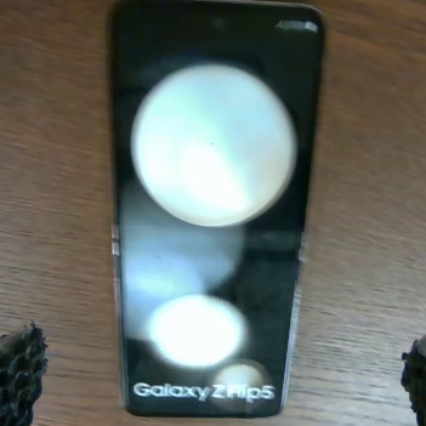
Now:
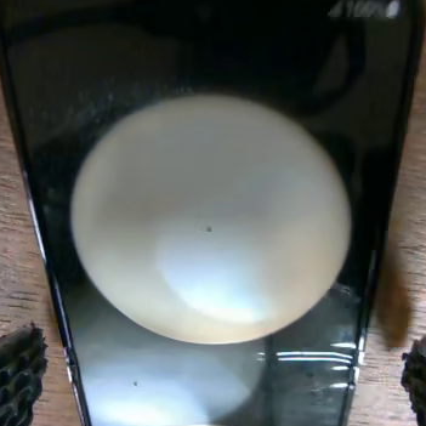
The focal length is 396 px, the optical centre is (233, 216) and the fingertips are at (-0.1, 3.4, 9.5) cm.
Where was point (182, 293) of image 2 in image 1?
[192, 186]
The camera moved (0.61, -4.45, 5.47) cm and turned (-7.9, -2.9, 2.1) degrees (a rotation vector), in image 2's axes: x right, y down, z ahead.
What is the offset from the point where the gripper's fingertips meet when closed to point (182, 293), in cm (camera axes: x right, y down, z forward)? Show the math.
Match in image 1: (192, 186)
Lens distortion: small
With the camera's turn undone = (192, 186) rotated by (7.9, 2.9, -2.1) degrees = (209, 132)
Disparity in y = 132 - 293 = -161 px
Pixels from centre = 132 - 216 = -84 px
Depth = (focal length · move down - pixels from centre · move ahead) / disparity = (396 · (-4.45) - (-84) · 5.47) / (-161) = (-1762.2 - (-459.48)) / (-161) = -1302.72 / (-161) = 8.1 cm
Right of the camera = (x - centre x) · depth / focal length = (182 - 233) · 8.1 / 396 = -1.0 cm
Down from the camera = (y - centre y) · depth / focal length = (293 - 216) · 8.1 / 396 = 1.6 cm
Offset = (right, down, depth) - fingertips = (-1.0, 1.6, 8.1) - (-0.1, 3.4, 9.5) = (-0.9, -1.8, -1.4) cm
Between the fingers? no
